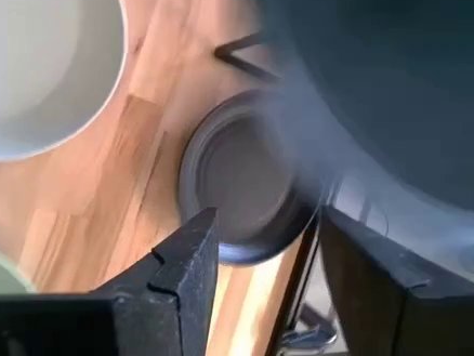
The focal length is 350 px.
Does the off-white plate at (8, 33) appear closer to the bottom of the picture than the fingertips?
no
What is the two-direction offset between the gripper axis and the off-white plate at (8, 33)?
18.7 cm left and 5.4 cm up
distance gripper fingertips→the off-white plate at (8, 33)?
26.9 cm
